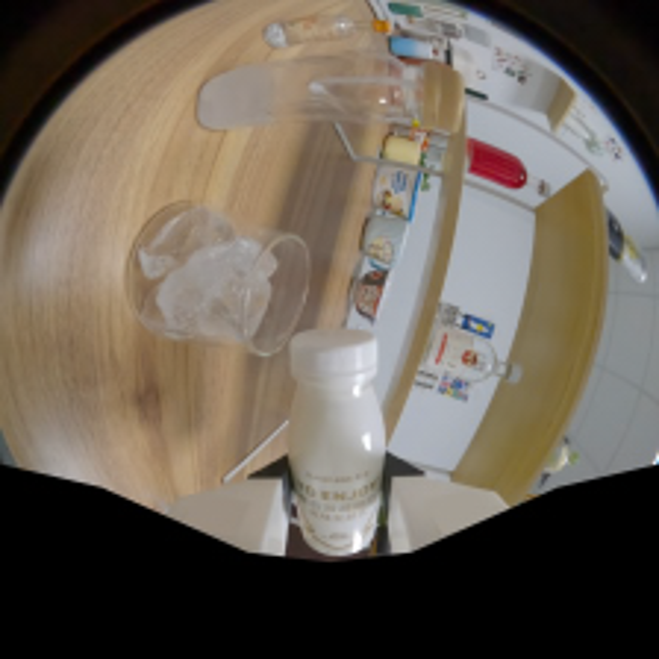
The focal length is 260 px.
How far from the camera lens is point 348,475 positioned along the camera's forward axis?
96 millimetres

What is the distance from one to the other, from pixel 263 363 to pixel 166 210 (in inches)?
8.53

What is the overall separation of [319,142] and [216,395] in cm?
30.1

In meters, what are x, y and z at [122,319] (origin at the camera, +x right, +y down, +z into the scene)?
(-0.116, -0.007, 0.108)

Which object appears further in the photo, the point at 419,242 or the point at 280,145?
the point at 419,242

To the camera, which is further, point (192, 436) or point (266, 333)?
point (192, 436)

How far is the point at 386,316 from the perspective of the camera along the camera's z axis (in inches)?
78.72

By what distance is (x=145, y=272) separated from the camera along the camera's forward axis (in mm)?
104

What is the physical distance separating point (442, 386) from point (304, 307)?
6.223 feet

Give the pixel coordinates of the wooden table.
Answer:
[104,222]

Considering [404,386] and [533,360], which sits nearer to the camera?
[404,386]

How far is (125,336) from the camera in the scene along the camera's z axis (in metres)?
0.113

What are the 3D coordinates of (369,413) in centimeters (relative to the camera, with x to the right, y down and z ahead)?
(1.6, 3.4, 10.1)

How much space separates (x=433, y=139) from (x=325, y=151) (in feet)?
1.500

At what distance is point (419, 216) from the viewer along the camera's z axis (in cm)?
181.1

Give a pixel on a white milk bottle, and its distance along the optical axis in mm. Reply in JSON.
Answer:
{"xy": [336, 442], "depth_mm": 95}

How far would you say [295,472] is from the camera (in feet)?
0.341

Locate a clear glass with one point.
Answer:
(213,280)

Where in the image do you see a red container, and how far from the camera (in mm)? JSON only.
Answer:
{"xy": [498, 166], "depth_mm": 150}

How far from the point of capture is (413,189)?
0.484 m

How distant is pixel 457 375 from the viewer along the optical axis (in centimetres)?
19.0
